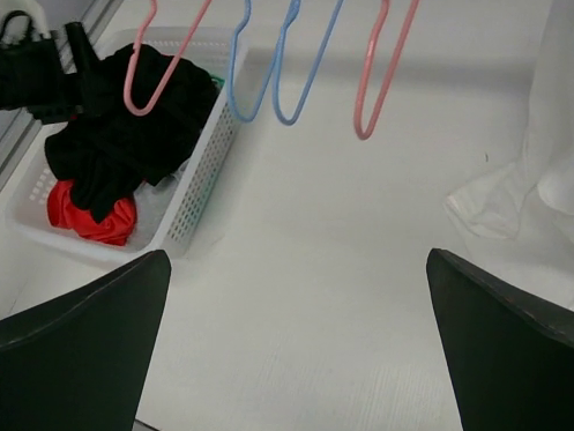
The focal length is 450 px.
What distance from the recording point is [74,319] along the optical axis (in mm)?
92

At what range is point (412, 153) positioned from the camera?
56.8cm

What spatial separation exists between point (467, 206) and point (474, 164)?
0.057 metres

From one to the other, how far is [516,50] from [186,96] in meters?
0.439

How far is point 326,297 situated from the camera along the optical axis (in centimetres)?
52.5

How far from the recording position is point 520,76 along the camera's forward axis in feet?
1.854

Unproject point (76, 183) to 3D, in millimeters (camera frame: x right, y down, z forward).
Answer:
(-255, -39, 552)

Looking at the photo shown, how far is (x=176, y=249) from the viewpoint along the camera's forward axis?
1.848 feet

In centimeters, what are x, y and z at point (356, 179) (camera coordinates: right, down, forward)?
(9.0, -4.6, 57.8)

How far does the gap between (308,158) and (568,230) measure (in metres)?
0.341

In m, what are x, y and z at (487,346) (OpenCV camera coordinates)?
(0.047, 0.030, 0.103)

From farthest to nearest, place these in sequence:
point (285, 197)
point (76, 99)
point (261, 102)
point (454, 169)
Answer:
point (261, 102) > point (285, 197) > point (454, 169) > point (76, 99)

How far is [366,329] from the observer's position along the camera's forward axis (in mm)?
494

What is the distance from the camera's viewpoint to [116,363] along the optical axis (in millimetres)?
111

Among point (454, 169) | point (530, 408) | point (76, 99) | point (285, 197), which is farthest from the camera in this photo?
point (285, 197)

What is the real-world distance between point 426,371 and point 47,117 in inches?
18.01

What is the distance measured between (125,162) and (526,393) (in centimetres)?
51.3

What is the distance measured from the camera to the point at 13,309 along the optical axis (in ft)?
2.202

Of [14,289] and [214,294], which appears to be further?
[14,289]

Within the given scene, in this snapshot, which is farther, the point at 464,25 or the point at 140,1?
the point at 140,1

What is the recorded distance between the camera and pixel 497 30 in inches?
23.87

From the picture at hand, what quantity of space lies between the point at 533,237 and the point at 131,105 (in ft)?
1.550

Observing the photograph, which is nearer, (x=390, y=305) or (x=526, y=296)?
(x=526, y=296)
